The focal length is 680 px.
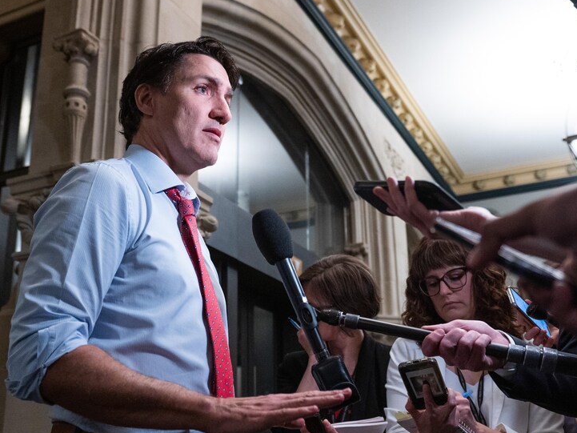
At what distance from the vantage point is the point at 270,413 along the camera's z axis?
3.45 feet

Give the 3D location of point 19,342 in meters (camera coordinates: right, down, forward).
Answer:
(-0.45, 0.21, 1.16)

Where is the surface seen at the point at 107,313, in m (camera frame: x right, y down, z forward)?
(-0.33, 0.18, 1.27)

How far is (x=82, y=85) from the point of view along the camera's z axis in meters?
2.87

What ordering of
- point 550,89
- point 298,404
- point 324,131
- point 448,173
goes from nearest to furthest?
point 298,404, point 324,131, point 550,89, point 448,173

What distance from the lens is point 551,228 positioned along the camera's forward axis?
57cm

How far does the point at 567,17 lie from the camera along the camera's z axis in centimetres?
606

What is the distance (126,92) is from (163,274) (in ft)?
2.42

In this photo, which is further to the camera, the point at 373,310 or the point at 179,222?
the point at 373,310

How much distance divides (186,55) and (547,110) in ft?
21.9

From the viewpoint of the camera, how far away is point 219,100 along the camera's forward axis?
5.83ft

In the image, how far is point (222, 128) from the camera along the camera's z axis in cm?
177

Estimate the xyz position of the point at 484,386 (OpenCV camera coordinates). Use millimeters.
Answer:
(541, 468, 1862)

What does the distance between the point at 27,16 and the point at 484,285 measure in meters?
3.07

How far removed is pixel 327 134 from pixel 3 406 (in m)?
3.83

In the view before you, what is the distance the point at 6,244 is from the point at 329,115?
9.81ft

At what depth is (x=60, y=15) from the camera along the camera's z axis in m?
3.13

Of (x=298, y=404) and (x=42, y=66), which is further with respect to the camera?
(x=42, y=66)

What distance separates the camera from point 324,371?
116 cm

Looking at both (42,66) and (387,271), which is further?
(387,271)

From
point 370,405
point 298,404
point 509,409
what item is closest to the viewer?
point 298,404

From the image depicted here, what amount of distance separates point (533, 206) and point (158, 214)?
96cm

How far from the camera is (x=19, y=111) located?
4.01 metres
